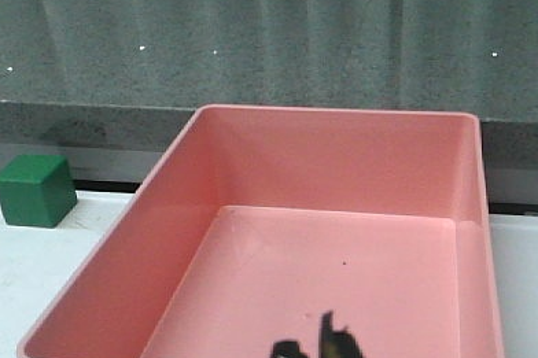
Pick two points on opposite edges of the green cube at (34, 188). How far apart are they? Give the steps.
Actual size ≈ 6.5 cm
Edges: (34, 155), (34, 225)
Size in the image = 225 − 155 = 70 px
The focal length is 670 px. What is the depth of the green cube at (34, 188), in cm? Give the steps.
Distance = focal length × actual size ÷ size in the image = 670 × 6.5 ÷ 70 = 62.2 cm
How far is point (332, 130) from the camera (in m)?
0.574
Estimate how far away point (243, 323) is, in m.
0.493
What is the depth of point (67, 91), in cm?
65.4
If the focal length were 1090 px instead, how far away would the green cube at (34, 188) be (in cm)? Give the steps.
Distance = focal length × actual size ÷ size in the image = 1090 × 6.5 ÷ 70 = 101.2 cm
